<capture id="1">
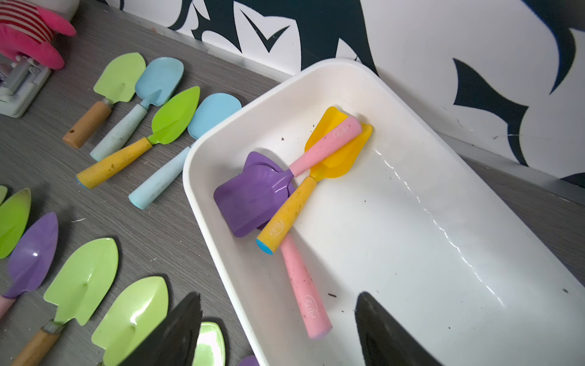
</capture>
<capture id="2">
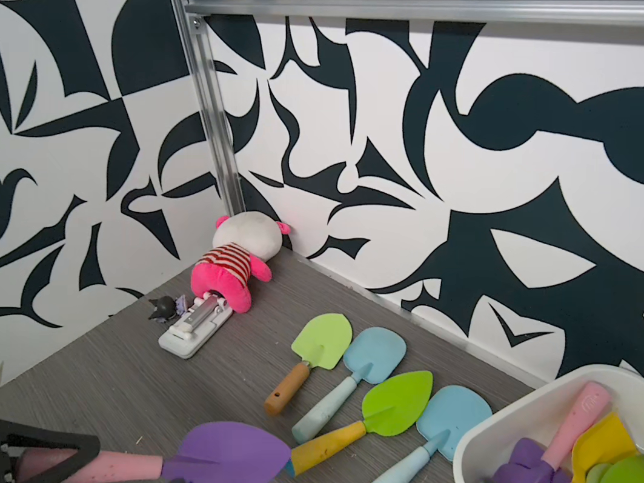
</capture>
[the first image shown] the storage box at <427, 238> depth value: 0.24 m
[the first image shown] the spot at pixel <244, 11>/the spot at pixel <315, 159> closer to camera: the spot at pixel <315, 159>
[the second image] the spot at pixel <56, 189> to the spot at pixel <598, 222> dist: 0.74 m
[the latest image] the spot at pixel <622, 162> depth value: 0.38 m
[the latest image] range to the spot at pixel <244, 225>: 0.72 m
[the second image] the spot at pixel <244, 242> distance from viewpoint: 0.71 m
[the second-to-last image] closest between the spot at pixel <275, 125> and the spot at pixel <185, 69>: the spot at pixel <275, 125>
